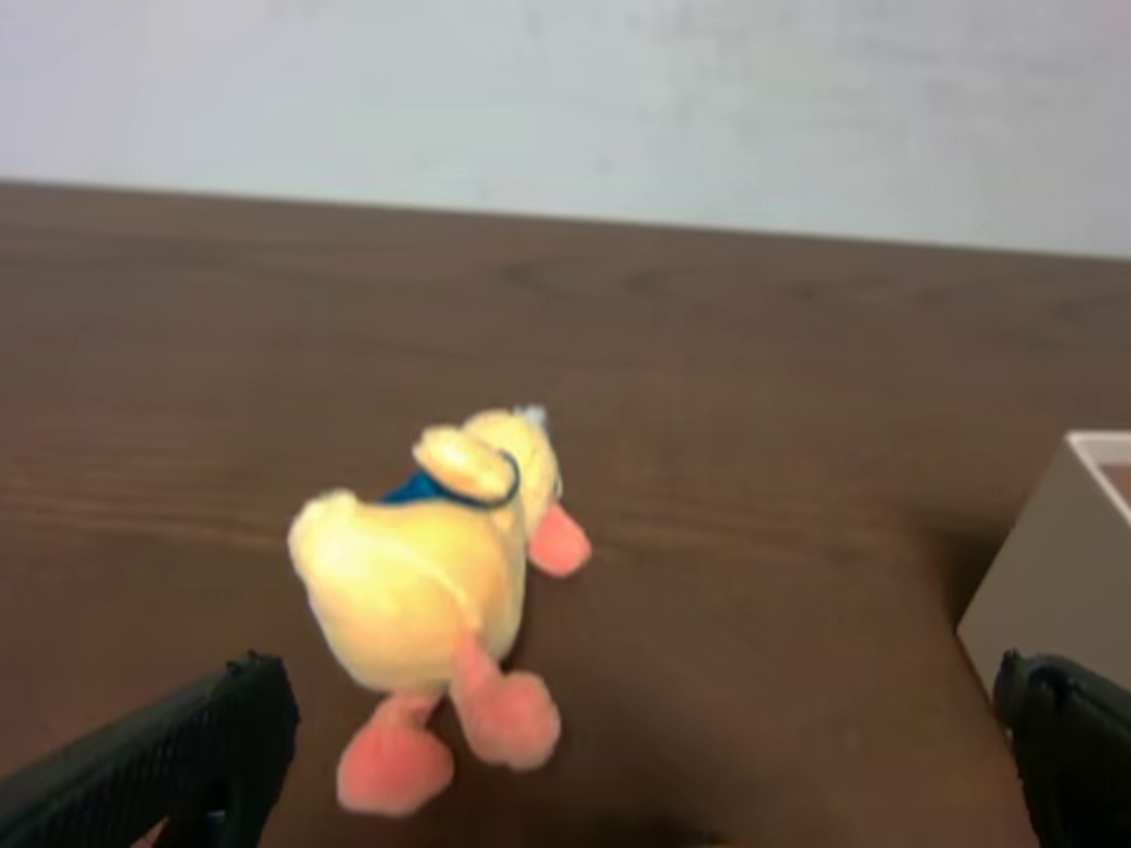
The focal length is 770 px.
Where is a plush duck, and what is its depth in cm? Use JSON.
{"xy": [411, 557], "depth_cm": 23.3}
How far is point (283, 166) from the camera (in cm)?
54.7
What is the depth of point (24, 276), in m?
0.447
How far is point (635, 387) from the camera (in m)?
0.420
